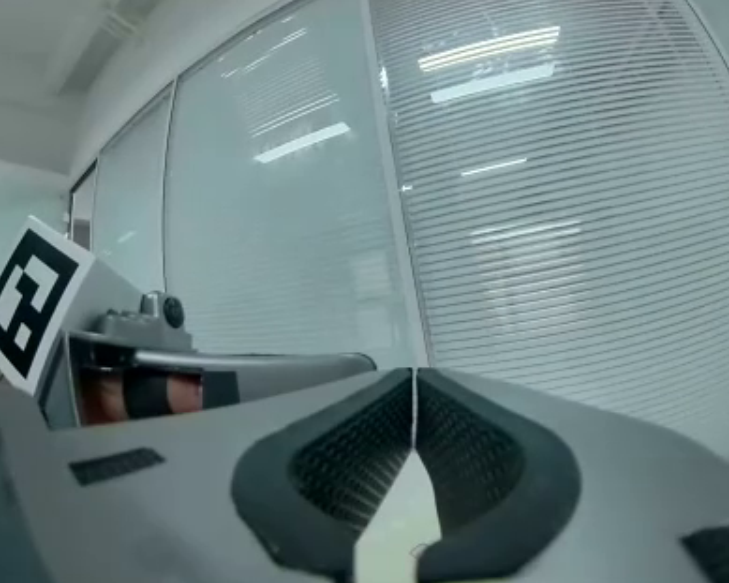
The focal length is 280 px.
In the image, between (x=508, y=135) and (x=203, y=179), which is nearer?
(x=508, y=135)

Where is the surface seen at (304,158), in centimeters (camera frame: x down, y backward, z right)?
(-38.9, -79.3, -19.3)

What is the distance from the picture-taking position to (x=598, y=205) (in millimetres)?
486

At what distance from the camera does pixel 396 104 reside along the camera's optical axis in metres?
0.661

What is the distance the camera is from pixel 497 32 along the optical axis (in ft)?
1.667

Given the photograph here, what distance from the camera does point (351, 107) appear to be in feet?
2.338

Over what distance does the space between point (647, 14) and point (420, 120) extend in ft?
2.586

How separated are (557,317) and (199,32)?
196.5 cm

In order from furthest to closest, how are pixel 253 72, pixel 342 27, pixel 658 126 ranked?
1. pixel 253 72
2. pixel 342 27
3. pixel 658 126

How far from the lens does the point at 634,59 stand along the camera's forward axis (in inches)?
14.10

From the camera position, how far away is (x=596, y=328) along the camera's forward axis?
528mm

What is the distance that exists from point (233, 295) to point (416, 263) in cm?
63.4

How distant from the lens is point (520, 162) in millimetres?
551

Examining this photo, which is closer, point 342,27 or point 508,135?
point 508,135

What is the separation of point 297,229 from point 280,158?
0.244 m

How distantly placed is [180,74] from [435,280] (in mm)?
1560

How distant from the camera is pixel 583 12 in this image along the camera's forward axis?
384 millimetres

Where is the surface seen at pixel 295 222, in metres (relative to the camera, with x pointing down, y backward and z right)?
(-0.198, -0.825, -0.209)

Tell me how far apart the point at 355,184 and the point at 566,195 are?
545 millimetres

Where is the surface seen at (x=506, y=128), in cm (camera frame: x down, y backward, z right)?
(-38.9, -55.0, 34.1)

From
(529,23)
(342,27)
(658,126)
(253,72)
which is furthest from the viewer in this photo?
(253,72)

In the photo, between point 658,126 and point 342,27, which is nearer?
point 658,126

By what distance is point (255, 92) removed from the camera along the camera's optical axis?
0.863m
